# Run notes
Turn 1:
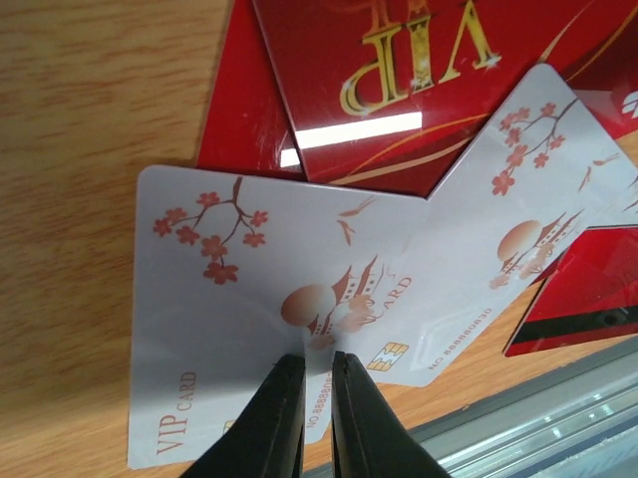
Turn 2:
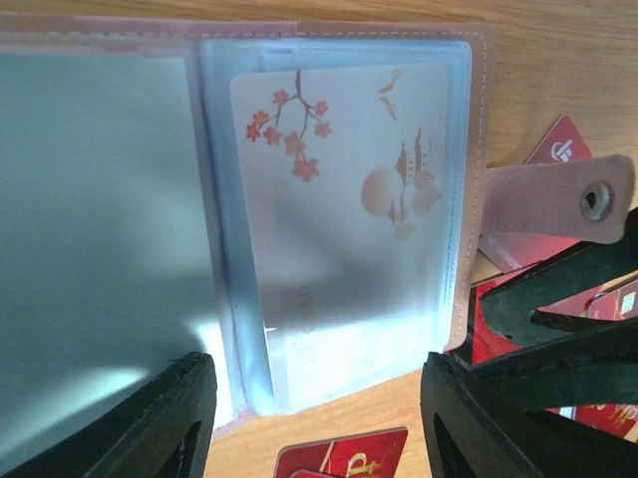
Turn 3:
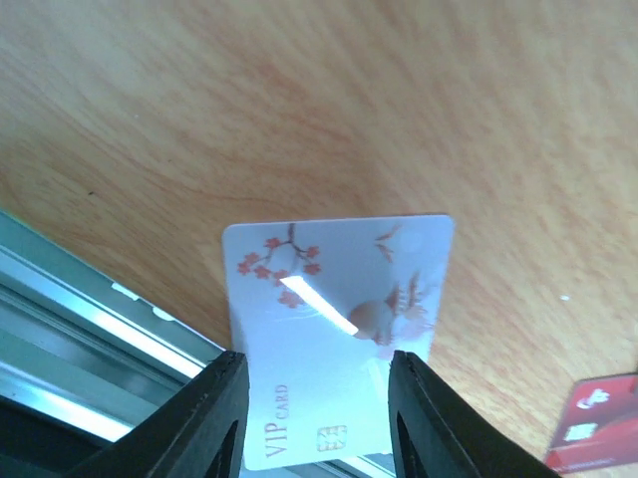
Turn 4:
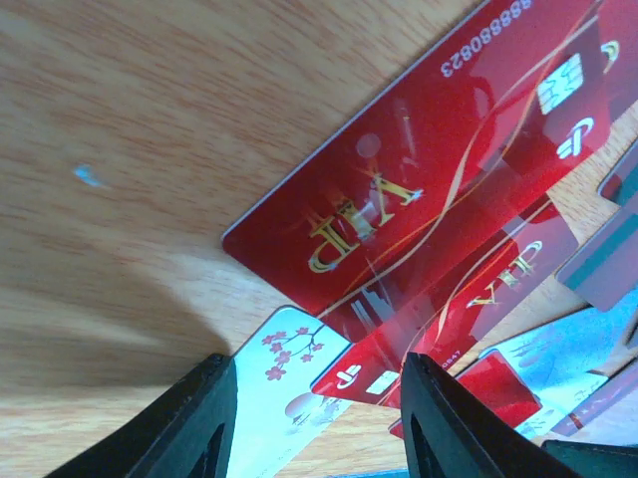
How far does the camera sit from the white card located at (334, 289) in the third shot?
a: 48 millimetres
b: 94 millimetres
b
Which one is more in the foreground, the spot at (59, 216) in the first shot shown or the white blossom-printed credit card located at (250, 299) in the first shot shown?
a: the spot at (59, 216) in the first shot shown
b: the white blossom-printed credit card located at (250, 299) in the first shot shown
a
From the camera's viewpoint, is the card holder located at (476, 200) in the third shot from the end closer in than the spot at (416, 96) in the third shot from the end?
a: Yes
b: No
b
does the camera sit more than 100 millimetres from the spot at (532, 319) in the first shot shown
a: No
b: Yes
b
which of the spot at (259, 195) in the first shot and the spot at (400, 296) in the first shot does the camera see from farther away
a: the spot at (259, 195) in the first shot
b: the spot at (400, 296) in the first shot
b
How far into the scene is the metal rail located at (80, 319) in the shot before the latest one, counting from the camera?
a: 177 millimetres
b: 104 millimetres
b
